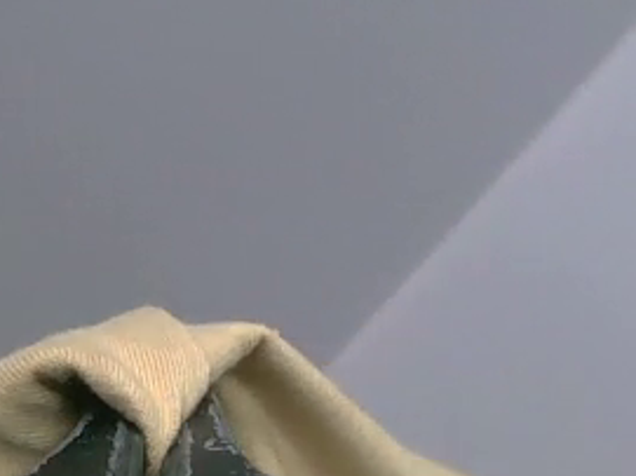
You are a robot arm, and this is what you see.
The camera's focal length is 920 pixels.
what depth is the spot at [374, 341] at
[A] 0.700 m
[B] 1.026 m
[B] 1.026 m
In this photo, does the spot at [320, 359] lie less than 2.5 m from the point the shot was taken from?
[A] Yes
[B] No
[A] Yes
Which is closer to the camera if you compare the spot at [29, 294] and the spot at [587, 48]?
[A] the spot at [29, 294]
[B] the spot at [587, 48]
[A] the spot at [29, 294]
